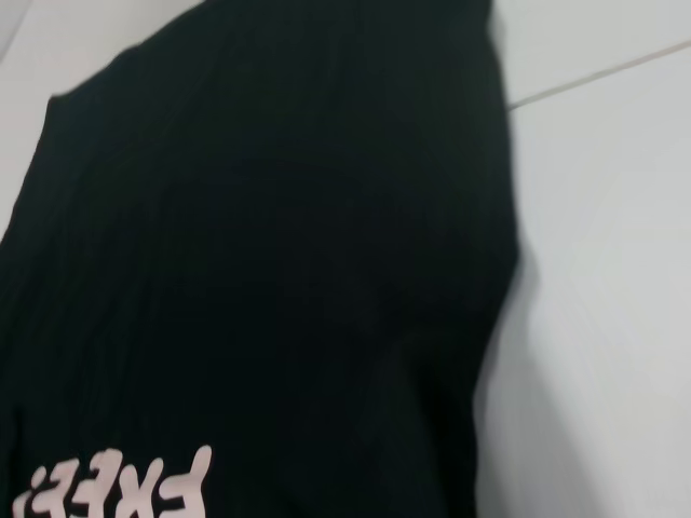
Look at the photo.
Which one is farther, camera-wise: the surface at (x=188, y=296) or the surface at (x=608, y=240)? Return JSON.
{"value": "surface at (x=188, y=296)"}
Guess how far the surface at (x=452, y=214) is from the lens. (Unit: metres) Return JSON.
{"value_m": 0.337}
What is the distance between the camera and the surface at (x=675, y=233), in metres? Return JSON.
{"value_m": 0.266}
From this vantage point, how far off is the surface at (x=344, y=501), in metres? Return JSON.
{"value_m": 0.291}
